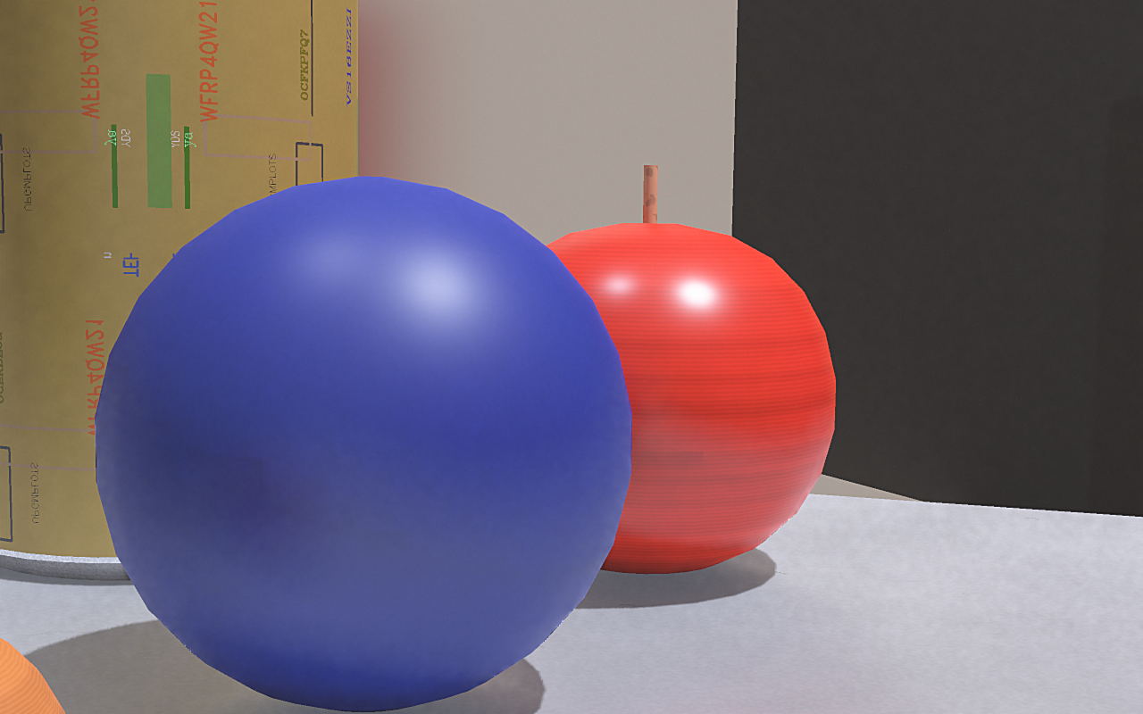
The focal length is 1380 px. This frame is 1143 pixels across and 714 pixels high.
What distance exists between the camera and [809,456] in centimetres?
22.8

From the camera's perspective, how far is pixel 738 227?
5.60m

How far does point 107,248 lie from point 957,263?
4487mm

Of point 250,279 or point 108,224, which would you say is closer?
point 250,279

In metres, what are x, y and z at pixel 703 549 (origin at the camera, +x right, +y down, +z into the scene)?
(0.022, 0.032, 0.227)

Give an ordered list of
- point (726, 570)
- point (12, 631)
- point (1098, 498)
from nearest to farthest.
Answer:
point (12, 631) < point (726, 570) < point (1098, 498)

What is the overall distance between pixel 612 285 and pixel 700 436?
28 mm

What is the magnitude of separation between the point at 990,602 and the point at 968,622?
0.01 m

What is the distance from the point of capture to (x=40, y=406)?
0.23m

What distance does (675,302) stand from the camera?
218mm

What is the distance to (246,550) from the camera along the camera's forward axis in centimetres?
14.5

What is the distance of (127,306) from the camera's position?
0.23 metres

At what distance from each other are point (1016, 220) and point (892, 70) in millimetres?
788

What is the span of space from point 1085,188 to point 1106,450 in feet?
2.51

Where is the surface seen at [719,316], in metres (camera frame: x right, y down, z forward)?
(0.023, -0.006, 0.218)

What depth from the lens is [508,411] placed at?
0.15 meters

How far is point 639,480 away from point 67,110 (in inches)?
4.32

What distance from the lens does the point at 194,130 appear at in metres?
0.23

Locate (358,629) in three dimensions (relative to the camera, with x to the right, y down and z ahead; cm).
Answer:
(-2.3, 2.9, 14.8)

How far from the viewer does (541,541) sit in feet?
0.50

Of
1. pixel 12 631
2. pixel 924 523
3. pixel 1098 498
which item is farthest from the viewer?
pixel 1098 498

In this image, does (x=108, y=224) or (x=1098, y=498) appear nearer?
(x=108, y=224)

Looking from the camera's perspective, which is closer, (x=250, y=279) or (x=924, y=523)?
(x=250, y=279)
